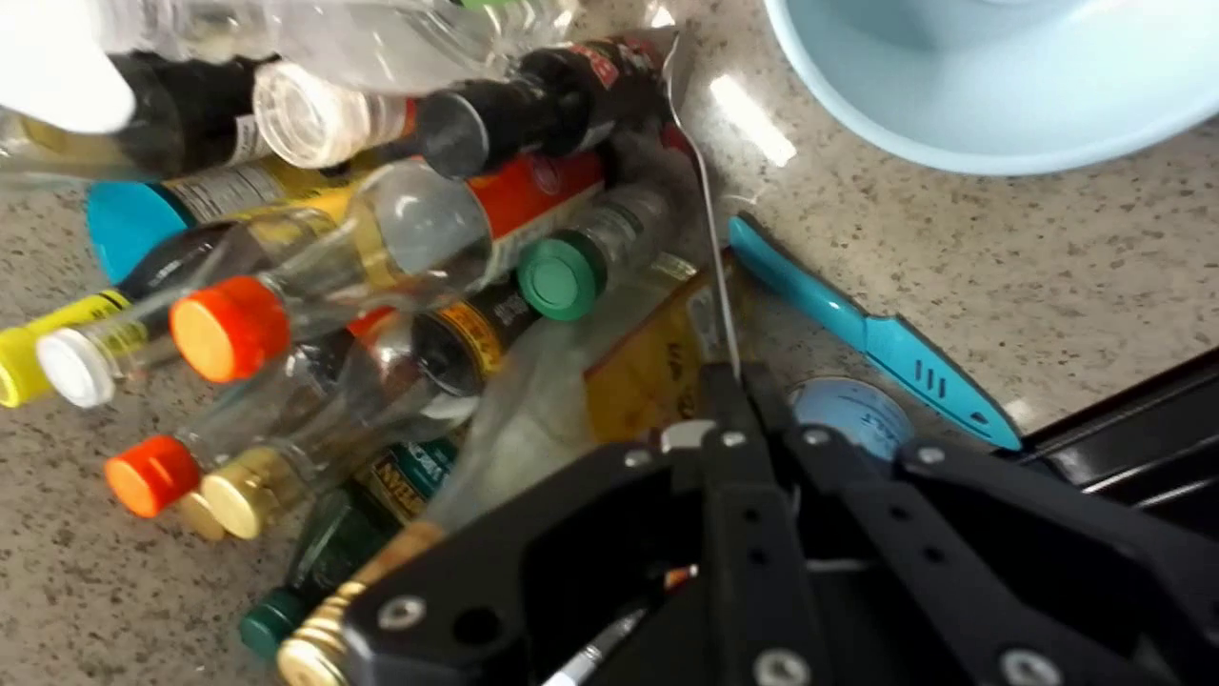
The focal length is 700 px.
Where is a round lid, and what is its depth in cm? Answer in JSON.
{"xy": [73, 365], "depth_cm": 25.1}
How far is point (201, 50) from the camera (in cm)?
24.2
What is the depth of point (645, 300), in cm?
35.8
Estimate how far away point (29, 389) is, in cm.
28.2
